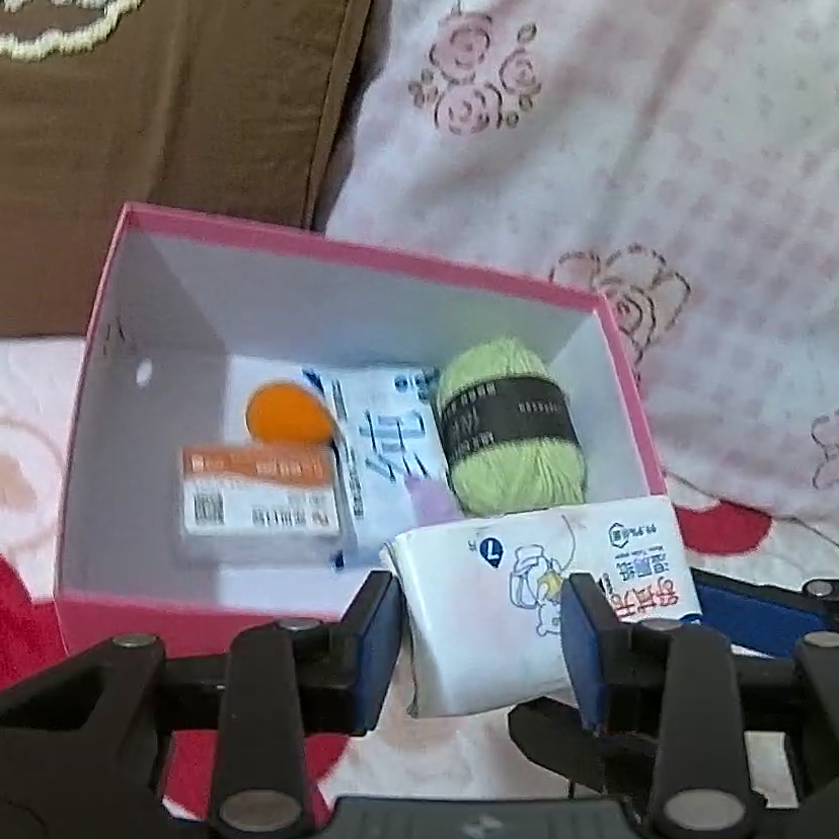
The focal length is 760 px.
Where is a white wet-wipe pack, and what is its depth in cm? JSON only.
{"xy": [481, 587], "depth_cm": 15.3}
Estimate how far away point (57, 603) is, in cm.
23.5
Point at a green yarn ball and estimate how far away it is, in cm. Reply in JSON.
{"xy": [538, 472], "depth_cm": 41.0}
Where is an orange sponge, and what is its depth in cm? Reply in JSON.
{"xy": [285, 413], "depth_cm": 39.8}
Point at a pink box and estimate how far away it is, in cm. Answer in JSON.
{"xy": [206, 303], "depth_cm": 40.1}
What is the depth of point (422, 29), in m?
0.384
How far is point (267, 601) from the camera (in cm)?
36.9
